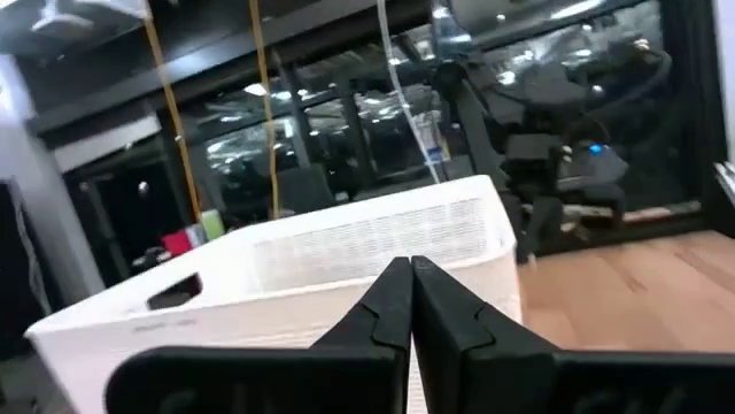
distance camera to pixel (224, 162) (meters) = 3.789
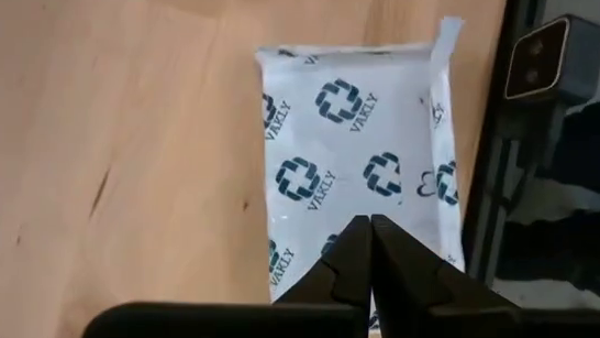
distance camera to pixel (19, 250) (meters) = 0.227
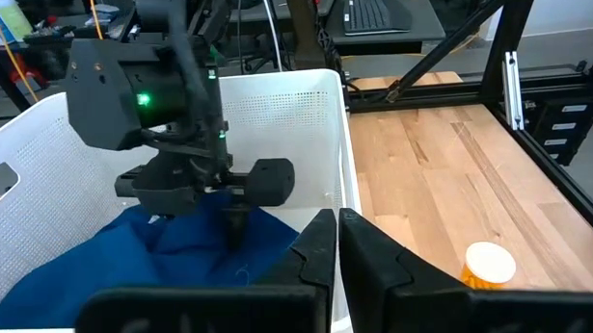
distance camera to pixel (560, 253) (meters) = 0.395
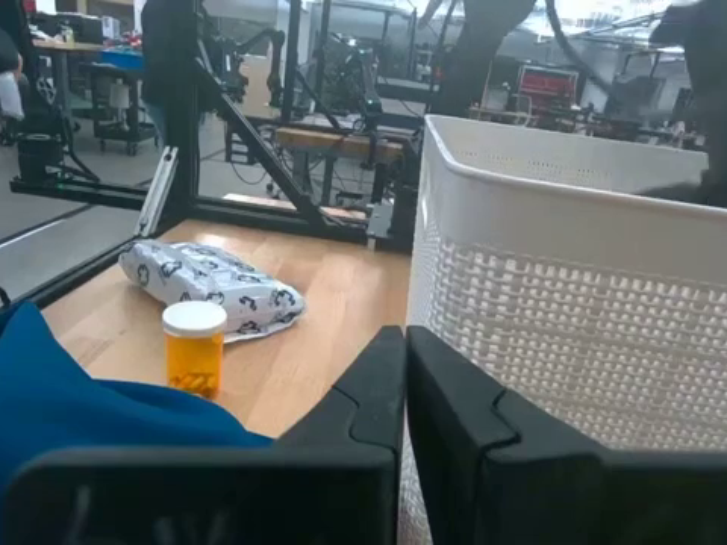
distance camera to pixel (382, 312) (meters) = 0.541
